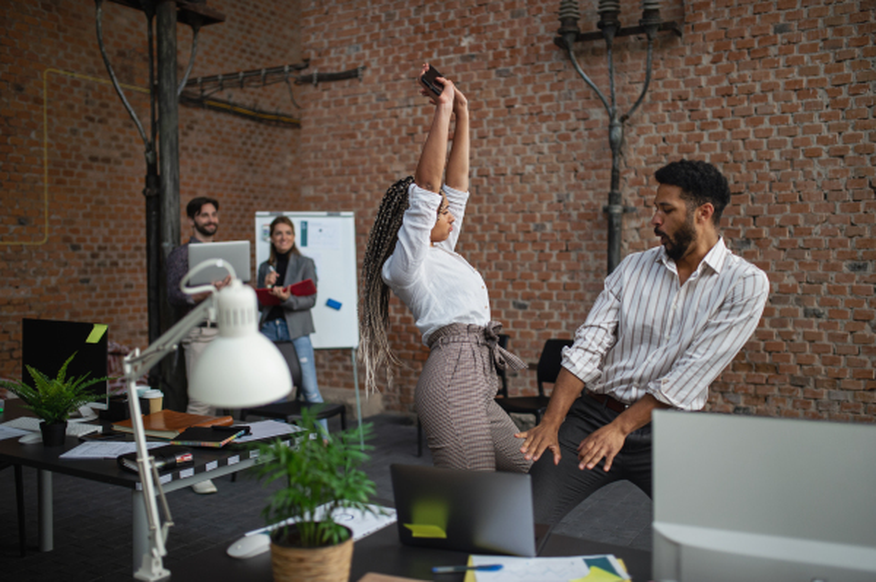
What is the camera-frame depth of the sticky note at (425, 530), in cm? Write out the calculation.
Edge pixels: (406, 529), (444, 530)
Physical size across the line of sight ≈ 8.8 cm
Apparent size = sqrt((444 - 406)^2 + (530 - 529)^2) = 38 px
Focal length ≈ 720 px
Distance = focal length * physical size / apparent size = 720 * 8.8 / 38 = 166.7 cm
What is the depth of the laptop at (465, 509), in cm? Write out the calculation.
Edge pixels: (394, 505), (534, 517)
Physical size across the line of sight ≈ 31.2 cm
Apparent size = sqrt((534 - 394)^2 + (517 - 505)^2) = 141 px
Distance = focal length * physical size / apparent size = 720 * 31.2 / 141 = 159.3 cm
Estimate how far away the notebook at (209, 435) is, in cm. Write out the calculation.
Edge pixels: (178, 435), (246, 435)
Physical size across the line of sight ≈ 25.7 cm
Apparent size = 246 - 178 = 68 px
Distance = focal length * physical size / apparent size = 720 * 25.7 / 68 = 272.1 cm
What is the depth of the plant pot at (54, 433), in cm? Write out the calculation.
Edge pixels: (39, 426), (67, 426)
Physical size across the line of sight ≈ 10.4 cm
Apparent size = 67 - 39 = 28 px
Distance = focal length * physical size / apparent size = 720 * 10.4 / 28 = 267.4 cm
